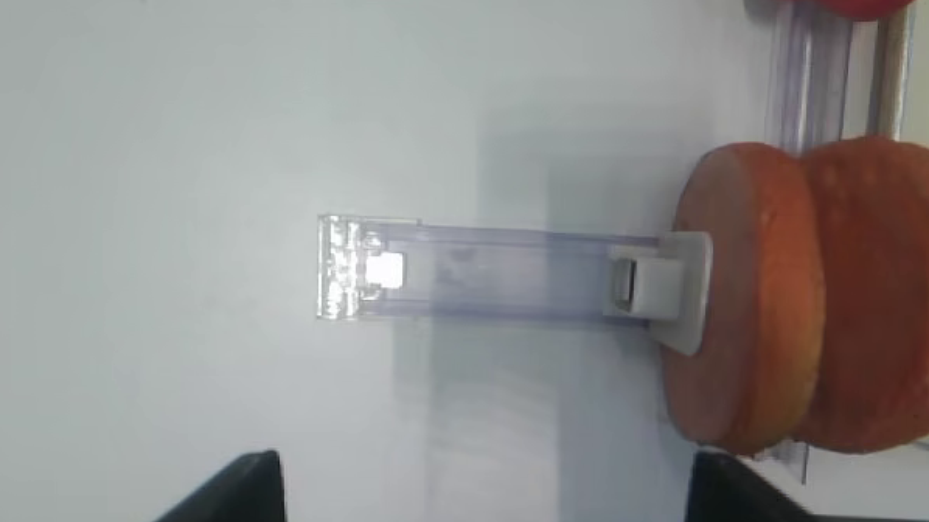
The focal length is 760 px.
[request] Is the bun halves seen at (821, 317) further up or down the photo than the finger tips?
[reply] up
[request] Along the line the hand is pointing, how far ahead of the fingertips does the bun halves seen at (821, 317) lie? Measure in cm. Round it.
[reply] 7 centimeters
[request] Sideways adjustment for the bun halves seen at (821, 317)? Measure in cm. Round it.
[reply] right 9 centimeters
